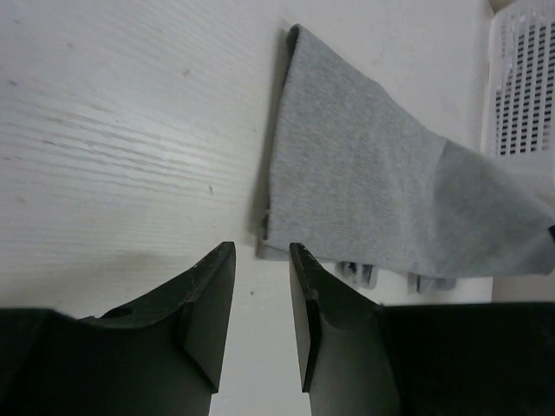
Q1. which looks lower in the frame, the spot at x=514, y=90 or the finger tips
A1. the finger tips

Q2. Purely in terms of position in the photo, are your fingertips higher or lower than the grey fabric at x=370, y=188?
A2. lower

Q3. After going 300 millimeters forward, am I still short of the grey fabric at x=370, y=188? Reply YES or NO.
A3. NO

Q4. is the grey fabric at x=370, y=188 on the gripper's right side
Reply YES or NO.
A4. YES

